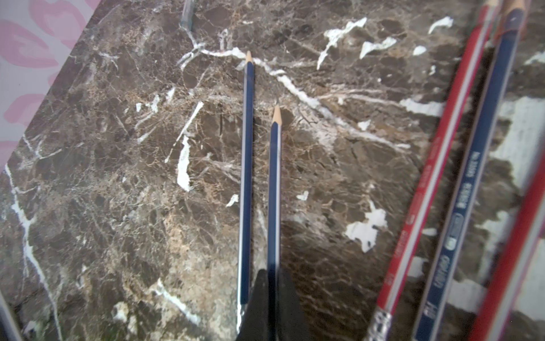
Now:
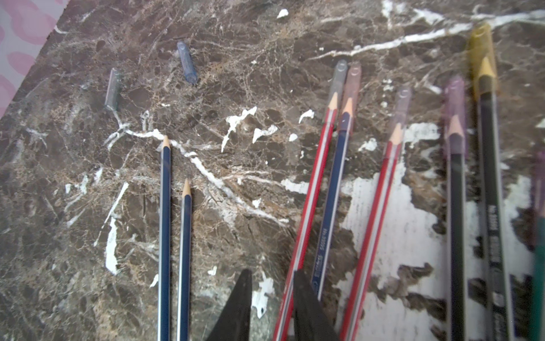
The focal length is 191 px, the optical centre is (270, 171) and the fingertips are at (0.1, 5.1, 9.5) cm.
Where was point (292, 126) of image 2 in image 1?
[418, 37]
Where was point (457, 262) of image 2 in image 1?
out of view
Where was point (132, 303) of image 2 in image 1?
[205, 221]
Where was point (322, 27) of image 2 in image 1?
out of view
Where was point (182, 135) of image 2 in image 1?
[268, 52]
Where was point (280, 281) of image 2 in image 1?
[396, 213]
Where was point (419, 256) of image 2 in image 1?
out of view
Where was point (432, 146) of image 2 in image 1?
out of view
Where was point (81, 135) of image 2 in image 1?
[153, 56]
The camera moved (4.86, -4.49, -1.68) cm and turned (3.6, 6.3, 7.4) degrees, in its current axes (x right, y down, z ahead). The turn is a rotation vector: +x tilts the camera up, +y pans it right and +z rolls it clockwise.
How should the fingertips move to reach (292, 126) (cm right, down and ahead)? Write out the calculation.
Match in image 1: (418, 37)
Lens distortion: small
With the camera's turn undone = (418, 37) rotated by (-3.6, -6.3, -7.4) degrees = (367, 48)
Parallax in y = 48 - 126 = -78 px
Pixels from centre = 48 - 171 = -123 px
Depth = (focal length * move down - pixels from centre * move ahead) / parallax = (191 * (-4.49) - (-123) * (-1.68)) / (-78) = (-857.59 - 206.64) / (-78) = -1064.23 / (-78) = 13.6 cm
Right of the camera ~ 1.6 cm
Down from the camera ~ -3.0 cm
From the fingertips = (right, down, depth) - fingertips = (1.6, -3.0, 13.6) - (0.1, 5.1, 9.5) = (1.5, -8.1, 4.1) cm
If I closed now, would that point be between the fingertips? no
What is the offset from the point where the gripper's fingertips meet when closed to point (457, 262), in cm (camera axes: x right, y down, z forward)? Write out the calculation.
Match in image 1: out of view, so can't triangulate
Depth by eye ~ 9.4 cm
Right of the camera ~ 9.2 cm
Down from the camera ~ 4.2 cm
From the fingertips = (right, down, depth) - fingertips = (9.2, 4.2, 9.4) - (0.1, 5.1, 9.5) = (9.1, -0.9, -0.1) cm
If I closed now, would that point be between the fingertips? no
